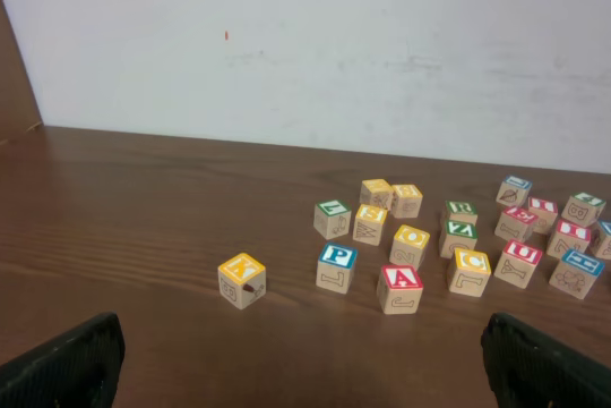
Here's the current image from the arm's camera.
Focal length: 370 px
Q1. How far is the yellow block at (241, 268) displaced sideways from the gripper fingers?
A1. Something like 49 millimeters left.

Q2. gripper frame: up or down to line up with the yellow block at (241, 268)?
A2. Shift down.

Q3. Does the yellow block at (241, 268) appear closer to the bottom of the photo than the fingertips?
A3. No.

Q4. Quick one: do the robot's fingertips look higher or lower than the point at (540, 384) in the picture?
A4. In the picture, the robot's fingertips appear higher than the point at (540, 384).

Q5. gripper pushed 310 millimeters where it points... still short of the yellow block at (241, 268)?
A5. No.

